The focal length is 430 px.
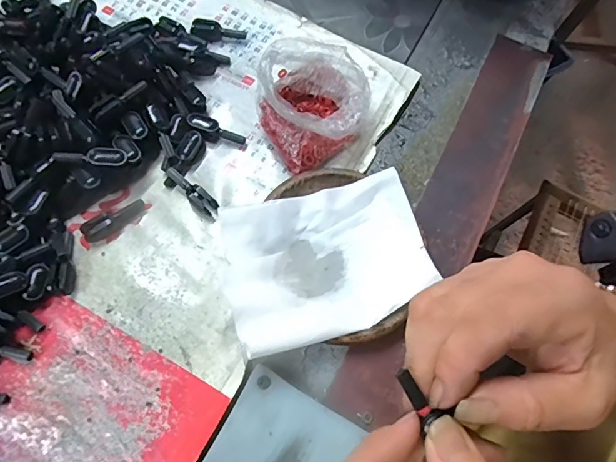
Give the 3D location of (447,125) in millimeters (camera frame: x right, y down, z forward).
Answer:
(107, -81, 332)

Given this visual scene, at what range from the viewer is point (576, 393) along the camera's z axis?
17.7 centimetres

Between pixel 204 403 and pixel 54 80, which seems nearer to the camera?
pixel 204 403

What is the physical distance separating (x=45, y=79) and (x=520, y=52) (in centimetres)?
36.3

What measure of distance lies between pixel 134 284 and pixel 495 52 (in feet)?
1.090

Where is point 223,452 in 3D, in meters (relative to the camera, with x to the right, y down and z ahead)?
(-0.048, 0.127, 0.246)

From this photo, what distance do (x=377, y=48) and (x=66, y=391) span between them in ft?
1.084

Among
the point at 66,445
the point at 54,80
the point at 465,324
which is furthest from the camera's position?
the point at 54,80

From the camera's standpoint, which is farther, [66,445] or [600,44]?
[600,44]

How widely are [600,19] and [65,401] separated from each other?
1574 millimetres

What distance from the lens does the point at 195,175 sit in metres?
0.307

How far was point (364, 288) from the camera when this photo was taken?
0.274 m

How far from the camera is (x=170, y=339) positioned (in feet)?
0.887

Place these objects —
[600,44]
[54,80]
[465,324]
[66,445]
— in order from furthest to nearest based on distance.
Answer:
[600,44] → [54,80] → [66,445] → [465,324]

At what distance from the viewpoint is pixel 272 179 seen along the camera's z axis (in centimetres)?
30.9

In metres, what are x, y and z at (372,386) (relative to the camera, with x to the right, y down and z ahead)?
(0.040, 0.096, 0.267)

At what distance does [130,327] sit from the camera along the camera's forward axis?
27.2cm

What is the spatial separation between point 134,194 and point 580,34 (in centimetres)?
142.5

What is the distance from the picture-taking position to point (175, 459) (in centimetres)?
24.6

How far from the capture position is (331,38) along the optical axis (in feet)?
1.163

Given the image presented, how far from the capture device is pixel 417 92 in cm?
34.2

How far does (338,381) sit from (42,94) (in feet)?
0.902

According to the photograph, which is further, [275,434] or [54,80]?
[54,80]
